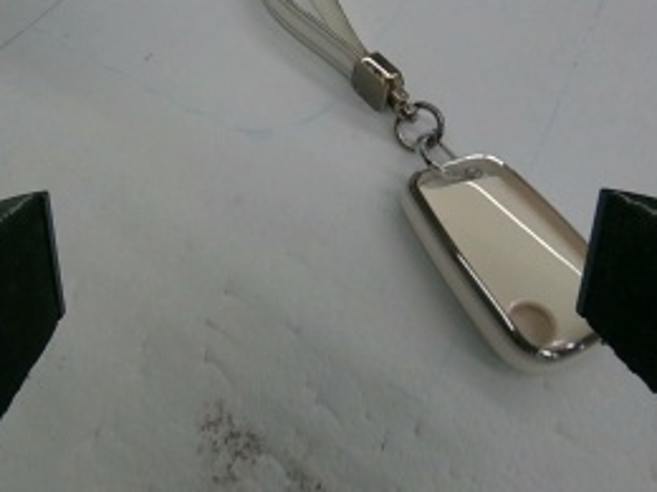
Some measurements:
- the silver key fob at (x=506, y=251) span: 2.5 in.
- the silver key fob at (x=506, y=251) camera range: 6.3 in.
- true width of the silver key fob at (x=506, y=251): 1.6 in.
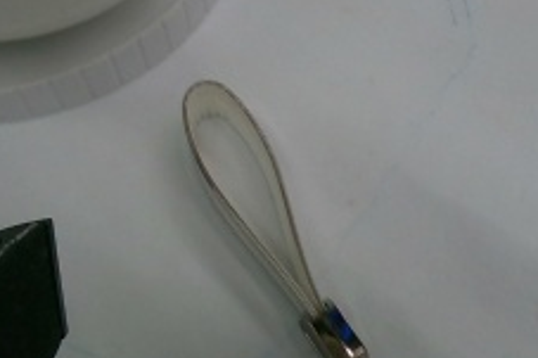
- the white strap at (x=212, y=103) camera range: 6.6 in.
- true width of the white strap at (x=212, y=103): 0.8 in.
